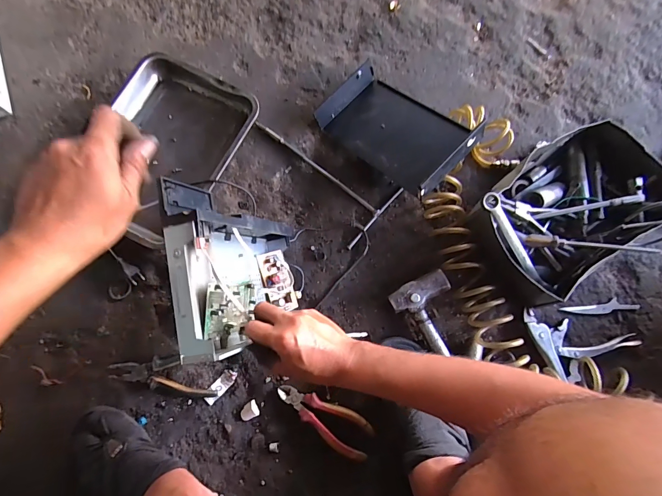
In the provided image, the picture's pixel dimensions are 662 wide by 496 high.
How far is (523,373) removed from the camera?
1.217ft

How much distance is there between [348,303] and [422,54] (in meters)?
0.551

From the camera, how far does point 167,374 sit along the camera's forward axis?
1.992ft

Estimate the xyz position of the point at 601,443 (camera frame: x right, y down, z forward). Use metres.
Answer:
(0.107, 0.077, 0.139)

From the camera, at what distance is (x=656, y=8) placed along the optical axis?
77.0 cm

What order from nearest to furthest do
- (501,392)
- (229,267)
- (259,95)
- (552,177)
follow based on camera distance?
(501,392) < (229,267) < (552,177) < (259,95)

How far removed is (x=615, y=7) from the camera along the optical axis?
777mm

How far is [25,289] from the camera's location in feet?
0.863

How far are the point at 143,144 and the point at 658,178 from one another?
79.6cm

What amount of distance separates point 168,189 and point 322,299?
0.332 metres

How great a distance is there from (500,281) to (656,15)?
2.330 feet

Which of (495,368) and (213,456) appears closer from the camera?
(495,368)

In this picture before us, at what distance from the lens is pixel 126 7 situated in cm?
77.9

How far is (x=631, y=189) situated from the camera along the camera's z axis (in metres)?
0.615

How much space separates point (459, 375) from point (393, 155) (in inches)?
16.88

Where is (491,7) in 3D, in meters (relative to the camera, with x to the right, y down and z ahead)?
(0.354, -0.533, 0.778)

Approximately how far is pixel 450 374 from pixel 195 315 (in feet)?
1.009

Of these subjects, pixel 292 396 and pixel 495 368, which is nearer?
pixel 495 368

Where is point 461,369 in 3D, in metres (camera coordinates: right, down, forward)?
(0.142, 0.133, 0.383)

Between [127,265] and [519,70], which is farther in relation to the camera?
[519,70]

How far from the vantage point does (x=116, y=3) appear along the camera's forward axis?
0.781 m

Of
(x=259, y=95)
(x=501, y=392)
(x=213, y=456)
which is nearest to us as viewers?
(x=501, y=392)

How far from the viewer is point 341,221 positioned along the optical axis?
0.676m
